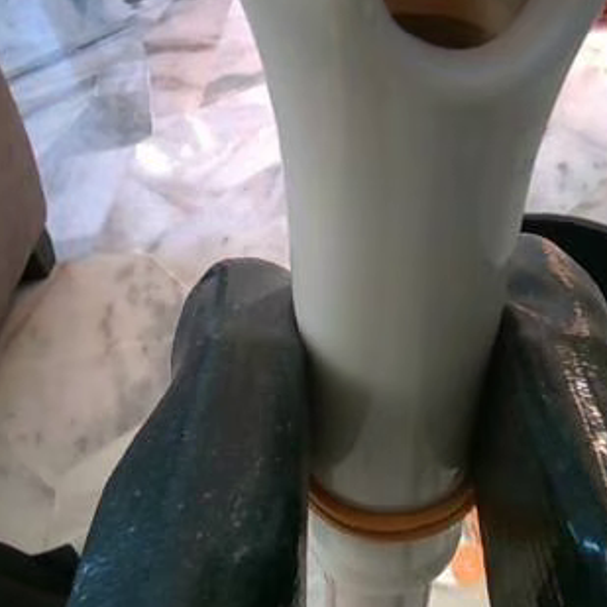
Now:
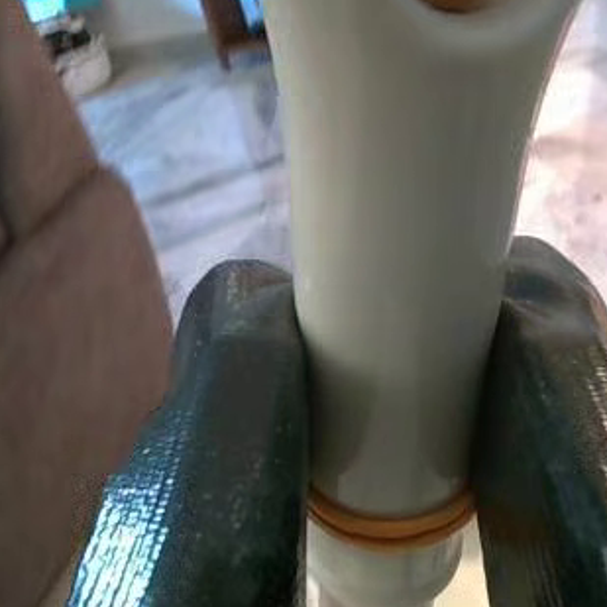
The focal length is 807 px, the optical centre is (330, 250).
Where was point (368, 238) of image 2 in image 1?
moved
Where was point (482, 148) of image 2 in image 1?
on the gripper
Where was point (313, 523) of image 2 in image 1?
on the gripper
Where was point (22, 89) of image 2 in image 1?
out of view
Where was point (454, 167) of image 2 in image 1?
on the gripper
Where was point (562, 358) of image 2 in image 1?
on the gripper
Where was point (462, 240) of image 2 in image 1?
on the gripper
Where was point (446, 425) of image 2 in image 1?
on the gripper
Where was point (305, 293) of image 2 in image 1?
on the gripper
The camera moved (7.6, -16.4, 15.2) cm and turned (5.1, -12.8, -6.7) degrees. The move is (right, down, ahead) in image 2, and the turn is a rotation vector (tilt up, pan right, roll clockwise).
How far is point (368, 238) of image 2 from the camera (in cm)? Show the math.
Match in image 1: it moved, so can't triangulate
Estimated depth ≈ 7.0 cm
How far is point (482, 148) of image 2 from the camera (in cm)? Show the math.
Match in image 1: it moves with the camera, so can't triangulate
Estimated depth ≈ 6.7 cm
